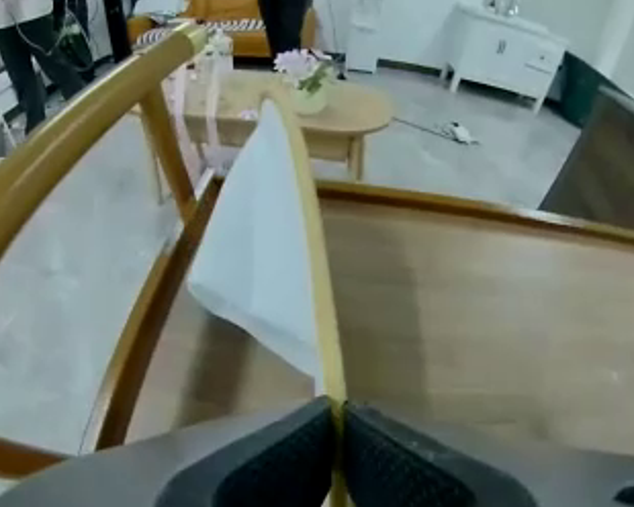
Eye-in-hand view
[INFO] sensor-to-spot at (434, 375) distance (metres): 0.20
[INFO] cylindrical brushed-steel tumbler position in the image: No cylindrical brushed-steel tumbler in this image.
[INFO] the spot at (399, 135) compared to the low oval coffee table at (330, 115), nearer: low oval coffee table at (330, 115)
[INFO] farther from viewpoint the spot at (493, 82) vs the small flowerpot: spot at (493, 82)
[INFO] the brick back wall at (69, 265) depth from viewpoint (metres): Brick back wall not found.
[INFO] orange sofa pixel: (219, 5)
